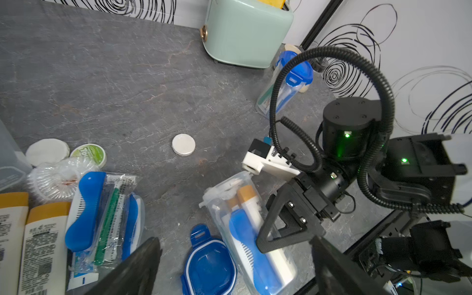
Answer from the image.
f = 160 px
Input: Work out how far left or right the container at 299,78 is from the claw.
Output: 0.138 m to the right
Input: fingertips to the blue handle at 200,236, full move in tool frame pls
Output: 0.057 m to the left, then 0.162 m down, then 0.126 m forward
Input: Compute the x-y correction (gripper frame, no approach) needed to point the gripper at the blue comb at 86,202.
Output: 0.205 m to the left, then 0.075 m down
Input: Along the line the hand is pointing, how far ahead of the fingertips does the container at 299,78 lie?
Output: around 0.316 m
